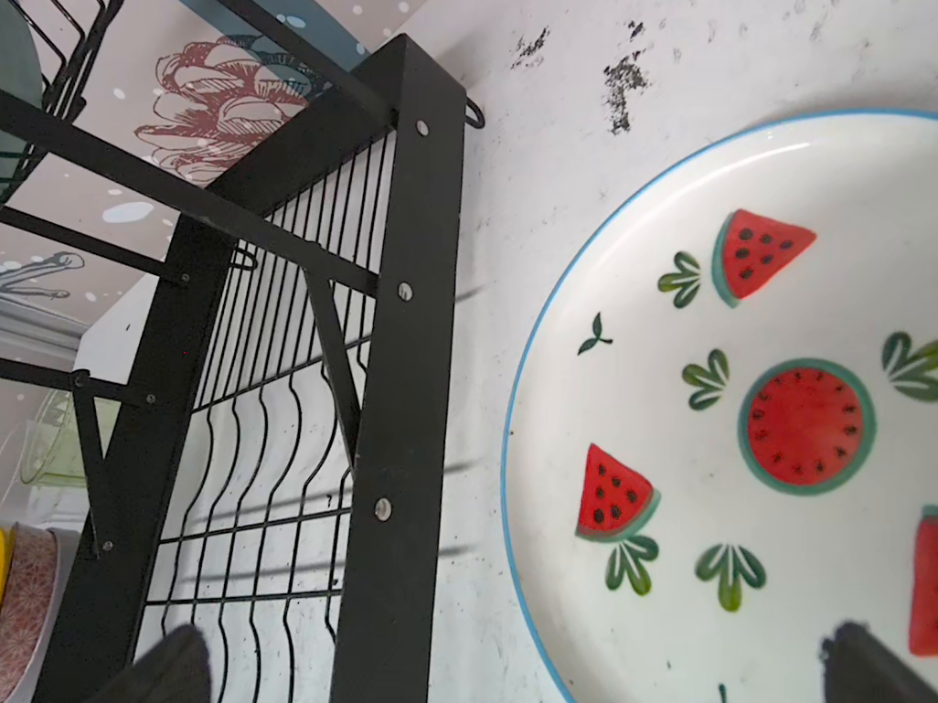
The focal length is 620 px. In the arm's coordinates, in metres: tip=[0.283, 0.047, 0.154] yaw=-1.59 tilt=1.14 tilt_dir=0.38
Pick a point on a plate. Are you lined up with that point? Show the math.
Plate: pixel (882, 386)
Where the gripper would land if lowered straight down: (784, 665)
Offset right in the image ≈ 0.044 m
Offset up in the image ≈ 0.067 m
Image right, in the arm's axes = (cos(yaw), sin(yaw)) = (cos(-1.59), sin(-1.59)) = (-0.019, -1.000)
Image up, in the arm's axes = (-sin(yaw), cos(yaw)) = (1.000, -0.019)
Move = offset right × image right + offset up × image up = 0.044 × (-0.019, -1.000) + 0.067 × (1.000, -0.019) = (0.066, -0.045) m
New position = tip + move = (0.283, 0.047) + (0.066, -0.045) = (0.349, 0.002) m
Distance to move = √(0.066² + (-0.045)²) = 0.080 m
Lined up (within 0.02 m)? 0.080 ≥ 0.02, so no
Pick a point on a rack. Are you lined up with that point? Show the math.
Rack: pixel (224, 389)
Where the gripper would land if lowered straight down: (784, 665)
Offset right in the image ≈ -0.364 m
Offset up in the image ≈ 0.174 m
Image right, in the arm's axes = (cos(yaw), sin(yaw)) = (cos(-1.59), sin(-1.59)) = (-0.019, -1.000)
Image up, in the arm's axes = (-sin(yaw), cos(yaw)) = (1.000, -0.019)
Move = offset right × image right + offset up × image up = -0.364 × (-0.019, -1.000) + 0.174 × (1.000, -0.019) = (0.181, 0.361) m
New position = tip + move = (0.283, 0.047) + (0.181, 0.361) = (0.464, 0.408) m
Distance to move = √(0.181² + 0.361²) = 0.404 m
Lined up (within 0.02 m)? 0.404 ≥ 0.02, so no
